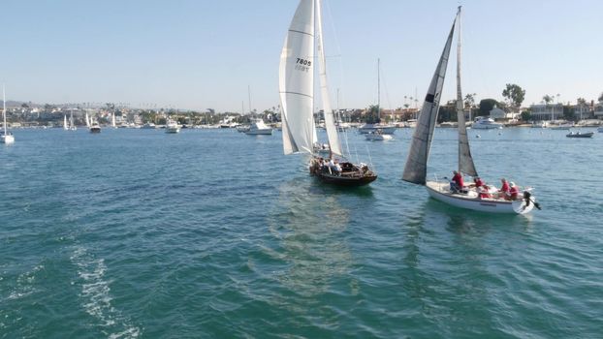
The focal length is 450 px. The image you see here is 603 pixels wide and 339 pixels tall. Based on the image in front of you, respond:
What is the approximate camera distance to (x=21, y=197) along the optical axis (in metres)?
36.1

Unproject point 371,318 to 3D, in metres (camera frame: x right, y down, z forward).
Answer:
(2.28, 4.82, 14.69)

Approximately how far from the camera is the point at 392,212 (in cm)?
3039

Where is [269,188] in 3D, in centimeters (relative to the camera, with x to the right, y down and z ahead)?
(-294, 171, 4100)

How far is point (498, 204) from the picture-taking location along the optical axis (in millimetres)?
28094

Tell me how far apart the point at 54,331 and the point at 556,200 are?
33.5 meters

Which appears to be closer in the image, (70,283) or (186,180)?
(70,283)

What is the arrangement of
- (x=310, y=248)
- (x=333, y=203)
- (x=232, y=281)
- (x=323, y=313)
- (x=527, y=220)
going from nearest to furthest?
(x=323, y=313) < (x=232, y=281) < (x=310, y=248) < (x=527, y=220) < (x=333, y=203)

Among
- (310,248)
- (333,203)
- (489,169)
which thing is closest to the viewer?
(310,248)

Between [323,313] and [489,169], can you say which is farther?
[489,169]

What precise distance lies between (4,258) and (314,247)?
14188mm

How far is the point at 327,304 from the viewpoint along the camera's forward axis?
15.6 meters

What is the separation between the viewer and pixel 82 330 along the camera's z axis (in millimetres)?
13773

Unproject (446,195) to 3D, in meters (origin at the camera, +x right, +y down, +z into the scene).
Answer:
(9.78, 1.73, 30.59)

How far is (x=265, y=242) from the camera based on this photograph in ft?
76.0

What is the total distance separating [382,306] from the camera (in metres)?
15.6

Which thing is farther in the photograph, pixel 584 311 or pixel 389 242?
pixel 389 242

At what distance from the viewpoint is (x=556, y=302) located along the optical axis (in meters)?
15.9

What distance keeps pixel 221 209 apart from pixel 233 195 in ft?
20.1

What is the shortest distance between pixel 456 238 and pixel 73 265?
18.5 m

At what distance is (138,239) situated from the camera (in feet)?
77.6

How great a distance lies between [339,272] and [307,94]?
24224 millimetres

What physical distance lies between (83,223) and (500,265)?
2294cm
